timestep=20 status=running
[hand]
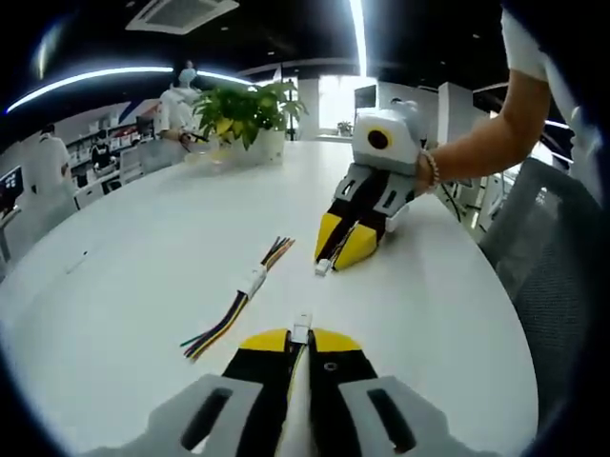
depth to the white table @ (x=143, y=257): 191 millimetres.
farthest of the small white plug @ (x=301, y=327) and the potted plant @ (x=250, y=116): The potted plant.
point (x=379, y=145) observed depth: 184 millimetres.
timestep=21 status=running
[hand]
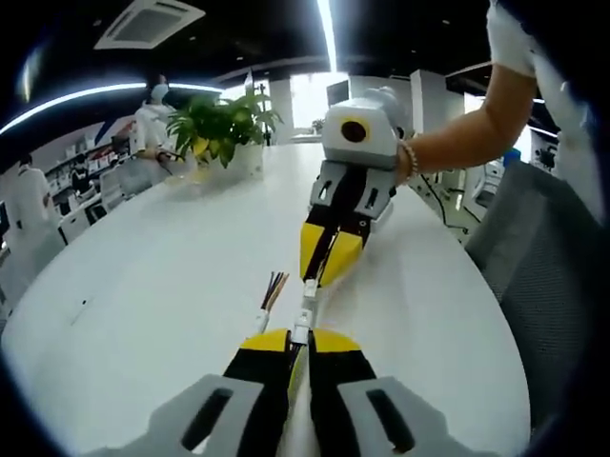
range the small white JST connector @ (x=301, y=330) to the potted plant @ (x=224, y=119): 595 millimetres.
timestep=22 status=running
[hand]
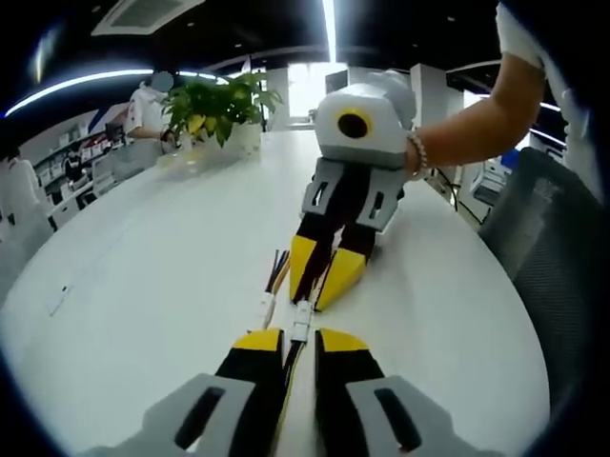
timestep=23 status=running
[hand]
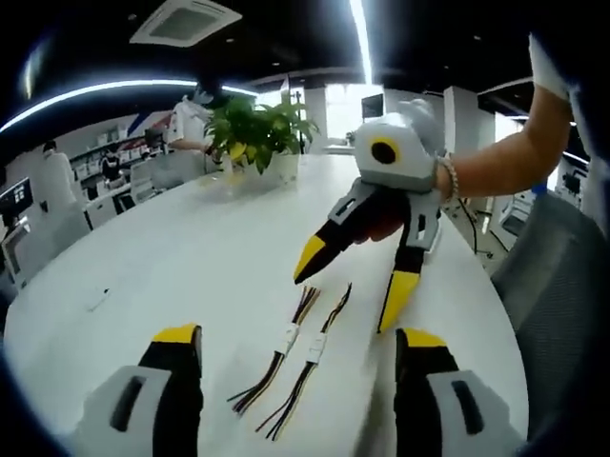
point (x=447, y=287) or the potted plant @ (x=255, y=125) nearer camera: Point (x=447, y=287).
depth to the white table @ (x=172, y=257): 304 millimetres.
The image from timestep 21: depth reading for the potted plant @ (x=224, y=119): 489 millimetres.
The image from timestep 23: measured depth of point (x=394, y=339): 159 millimetres.
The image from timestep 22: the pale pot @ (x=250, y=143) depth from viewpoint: 548 millimetres.
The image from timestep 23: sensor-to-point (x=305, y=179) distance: 772 millimetres.
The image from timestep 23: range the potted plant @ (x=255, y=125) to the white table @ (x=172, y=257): 438 millimetres.
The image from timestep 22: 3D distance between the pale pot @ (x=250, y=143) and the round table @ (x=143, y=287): 516 millimetres.
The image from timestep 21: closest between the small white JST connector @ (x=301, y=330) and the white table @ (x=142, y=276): The small white JST connector.
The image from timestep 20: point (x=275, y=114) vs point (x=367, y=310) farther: Point (x=275, y=114).
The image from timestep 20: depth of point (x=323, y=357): 74 millimetres.
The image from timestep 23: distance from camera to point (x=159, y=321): 178 millimetres.
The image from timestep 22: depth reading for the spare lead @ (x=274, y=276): 166 millimetres.
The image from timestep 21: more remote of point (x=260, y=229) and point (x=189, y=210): Point (x=189, y=210).
